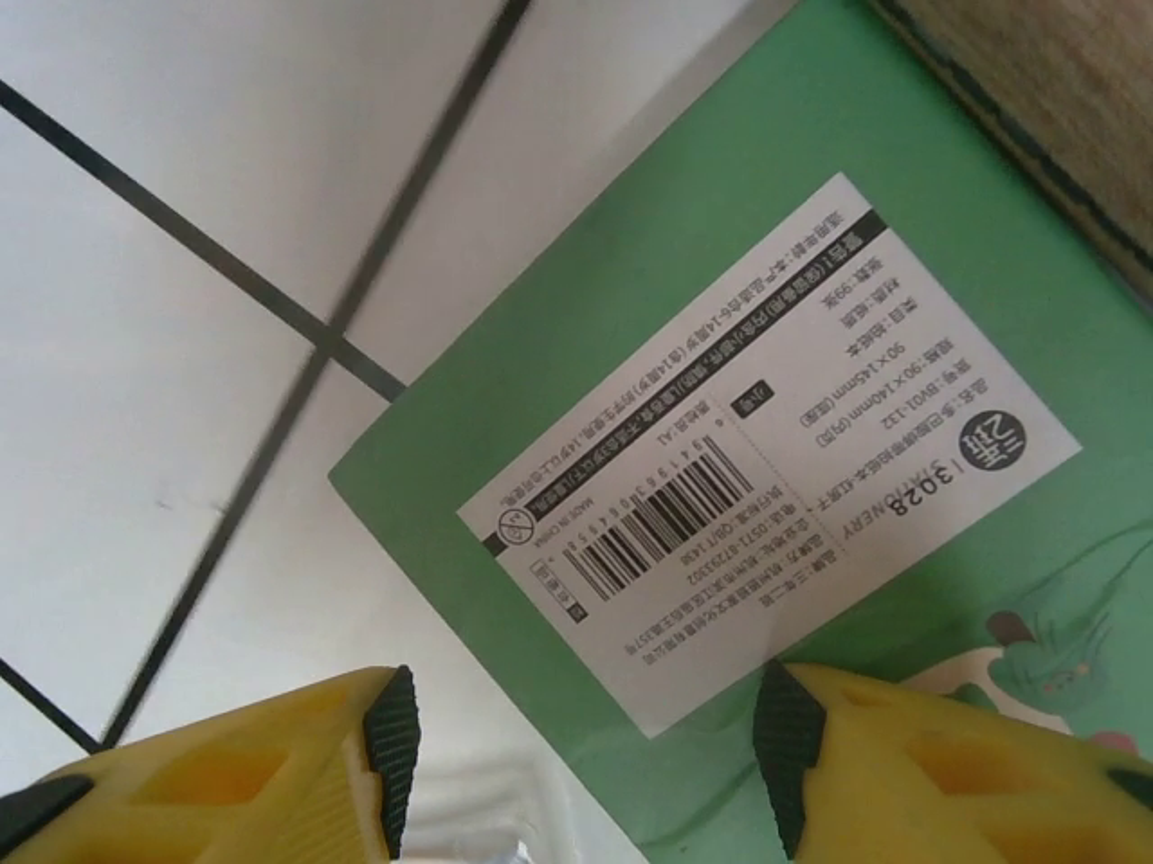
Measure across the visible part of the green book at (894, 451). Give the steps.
True size ≈ 8.9 cm
Endpoints: (561, 755), (1099, 265)
Size in pixels = √((1099 − 561)² + (755 − 265)²) = 728 px
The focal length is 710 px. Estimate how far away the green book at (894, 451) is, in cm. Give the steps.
Distance from the camera = focal length × true size / size in pixels = 710 × 8.9 / 728 = 8.7 cm
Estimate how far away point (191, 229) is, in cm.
11.6
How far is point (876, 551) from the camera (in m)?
0.086
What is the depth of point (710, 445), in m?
0.089
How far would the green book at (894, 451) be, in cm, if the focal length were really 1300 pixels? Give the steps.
Distance from the camera = focal length × true size / size in pixels = 1300 × 8.9 / 728 = 15.9 cm
